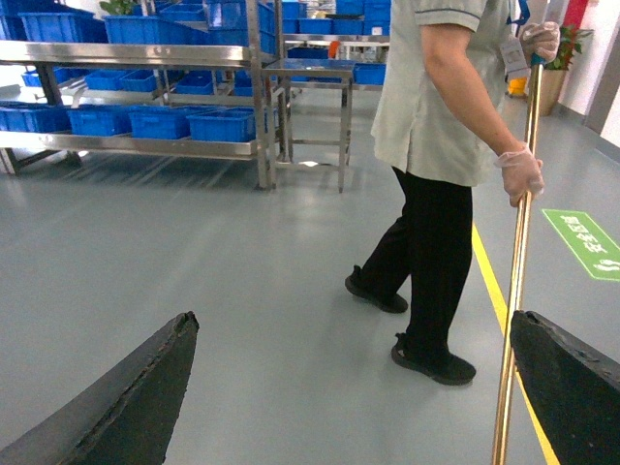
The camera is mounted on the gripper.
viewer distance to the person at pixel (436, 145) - 92 centimetres.
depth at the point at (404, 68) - 91 centimetres.
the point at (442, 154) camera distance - 92 centimetres.
